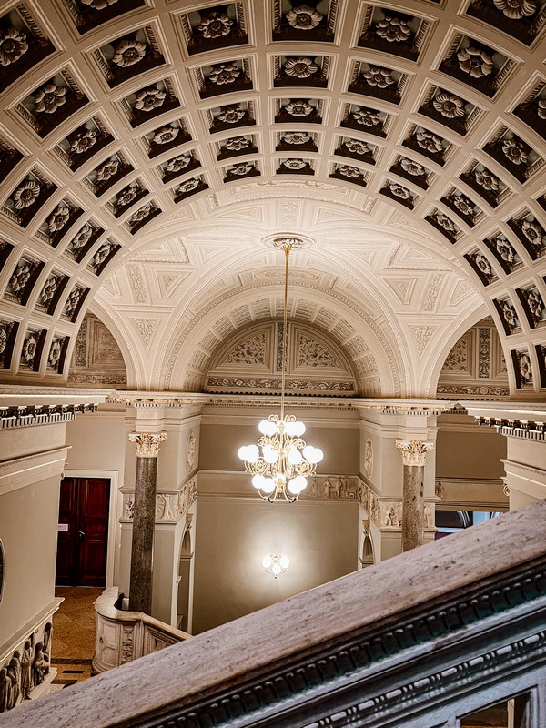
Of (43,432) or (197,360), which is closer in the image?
(43,432)

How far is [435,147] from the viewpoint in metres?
5.31

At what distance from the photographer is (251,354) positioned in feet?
53.3

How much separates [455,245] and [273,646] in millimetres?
6103

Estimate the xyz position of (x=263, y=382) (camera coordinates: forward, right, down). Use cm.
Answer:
(1622, -27, 53)

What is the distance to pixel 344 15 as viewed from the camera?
12.8 ft

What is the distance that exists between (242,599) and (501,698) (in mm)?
16447

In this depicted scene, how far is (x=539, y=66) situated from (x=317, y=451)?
22.1ft

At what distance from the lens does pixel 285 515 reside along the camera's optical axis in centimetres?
1655

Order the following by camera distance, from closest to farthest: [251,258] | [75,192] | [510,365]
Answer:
[75,192]
[510,365]
[251,258]

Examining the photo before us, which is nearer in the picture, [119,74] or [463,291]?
[119,74]

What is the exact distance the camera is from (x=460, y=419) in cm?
1522

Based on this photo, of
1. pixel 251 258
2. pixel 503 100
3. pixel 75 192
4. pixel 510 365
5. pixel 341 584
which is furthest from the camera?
pixel 251 258

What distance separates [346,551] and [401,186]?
40.9ft

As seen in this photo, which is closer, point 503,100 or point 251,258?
point 503,100

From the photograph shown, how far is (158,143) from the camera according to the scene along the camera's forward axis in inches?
215

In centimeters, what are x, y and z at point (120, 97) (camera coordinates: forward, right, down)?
(450, -121, -210)

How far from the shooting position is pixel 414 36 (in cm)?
412

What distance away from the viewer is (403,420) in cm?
1219

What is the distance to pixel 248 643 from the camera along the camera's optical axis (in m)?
1.09

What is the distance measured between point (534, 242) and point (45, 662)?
6.93 m

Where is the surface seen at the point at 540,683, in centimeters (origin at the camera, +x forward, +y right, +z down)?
(100, 47, 56)

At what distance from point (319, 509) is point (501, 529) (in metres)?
15.8
